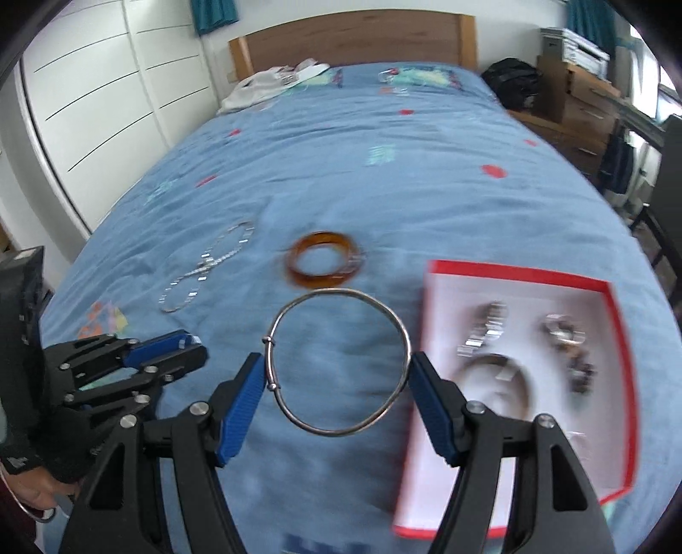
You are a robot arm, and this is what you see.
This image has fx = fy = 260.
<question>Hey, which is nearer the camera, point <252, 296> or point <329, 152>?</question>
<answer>point <252, 296></answer>
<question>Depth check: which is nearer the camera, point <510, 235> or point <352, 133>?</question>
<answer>point <510, 235></answer>
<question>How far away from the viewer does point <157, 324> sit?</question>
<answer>25.4 cm</answer>
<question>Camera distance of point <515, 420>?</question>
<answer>6.6 cm</answer>
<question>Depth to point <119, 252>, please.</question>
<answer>37.1 cm</answer>
